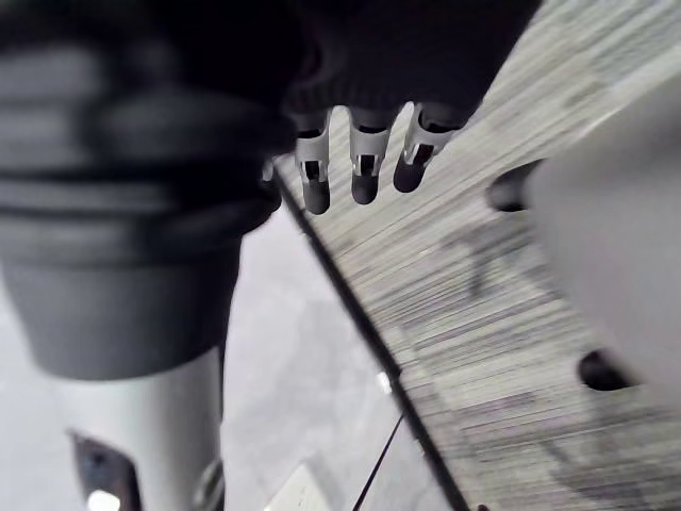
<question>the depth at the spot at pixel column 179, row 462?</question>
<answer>62 mm</answer>
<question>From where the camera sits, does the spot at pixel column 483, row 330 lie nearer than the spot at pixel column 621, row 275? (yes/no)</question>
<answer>No</answer>
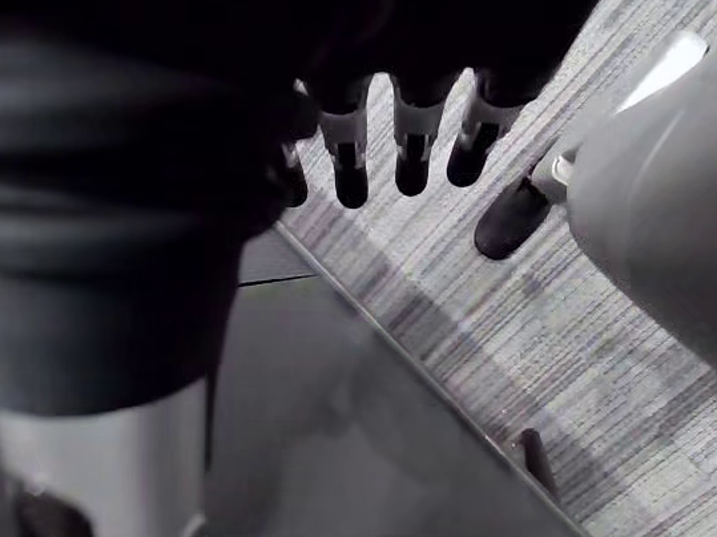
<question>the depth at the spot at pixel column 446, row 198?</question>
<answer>605 mm</answer>
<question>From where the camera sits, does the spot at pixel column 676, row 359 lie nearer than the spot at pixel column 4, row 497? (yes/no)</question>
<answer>No</answer>
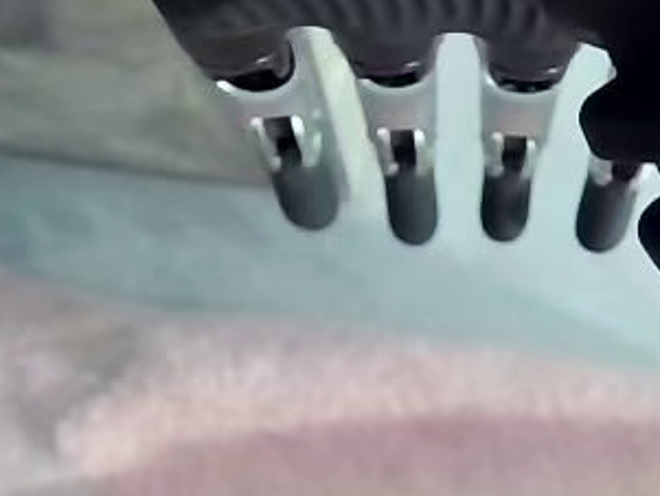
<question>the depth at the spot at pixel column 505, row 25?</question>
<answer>85 mm</answer>
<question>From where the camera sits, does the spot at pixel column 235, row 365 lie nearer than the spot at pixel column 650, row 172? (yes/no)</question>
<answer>No</answer>
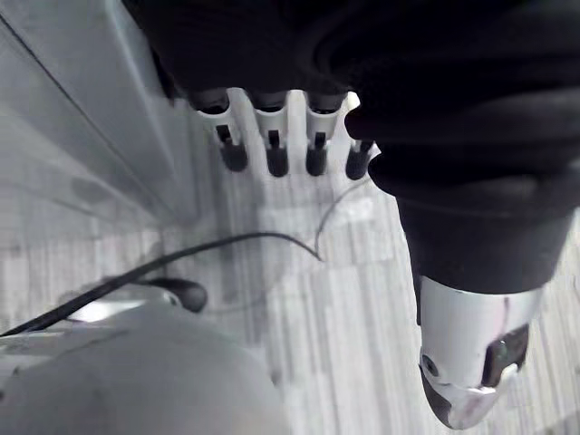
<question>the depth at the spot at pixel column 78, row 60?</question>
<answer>165 mm</answer>
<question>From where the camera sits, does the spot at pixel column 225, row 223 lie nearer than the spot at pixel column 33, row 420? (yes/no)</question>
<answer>No</answer>
